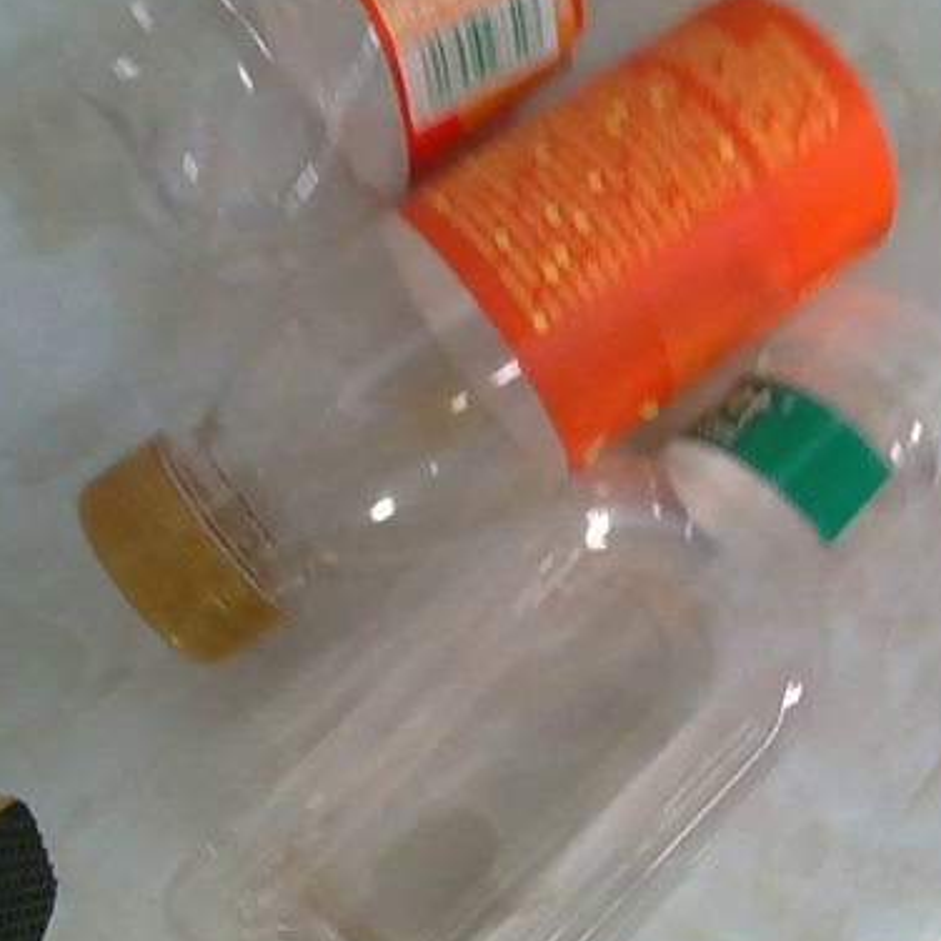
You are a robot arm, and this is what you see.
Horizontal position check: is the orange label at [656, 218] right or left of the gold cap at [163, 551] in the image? Right
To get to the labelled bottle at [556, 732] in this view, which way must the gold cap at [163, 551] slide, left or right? Right
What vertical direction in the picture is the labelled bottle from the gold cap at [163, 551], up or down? Down
